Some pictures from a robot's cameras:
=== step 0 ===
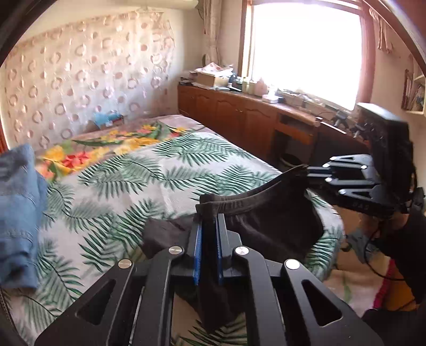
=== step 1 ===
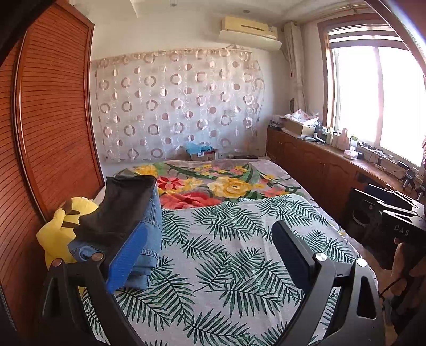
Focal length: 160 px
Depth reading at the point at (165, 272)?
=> It's roughly 29.2 cm from the lens.
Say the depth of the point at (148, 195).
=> Its depth is about 36.3 cm.
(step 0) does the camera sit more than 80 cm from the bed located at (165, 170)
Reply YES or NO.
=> NO
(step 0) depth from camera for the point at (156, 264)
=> It's roughly 6.5 cm from the lens.
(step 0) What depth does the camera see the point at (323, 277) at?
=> About 16.4 cm from the camera.
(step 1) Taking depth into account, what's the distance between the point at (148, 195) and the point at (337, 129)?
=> Approximately 203.3 cm.
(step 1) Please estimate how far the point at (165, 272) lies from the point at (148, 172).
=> About 103.2 cm, straight-line.
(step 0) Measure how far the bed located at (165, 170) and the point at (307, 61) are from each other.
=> About 172.7 cm, straight-line.
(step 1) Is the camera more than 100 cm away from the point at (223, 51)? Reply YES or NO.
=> YES
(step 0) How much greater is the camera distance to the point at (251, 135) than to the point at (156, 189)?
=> The point at (251, 135) is farther by 116.1 cm.
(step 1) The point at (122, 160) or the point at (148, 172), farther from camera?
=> It would be the point at (122, 160).
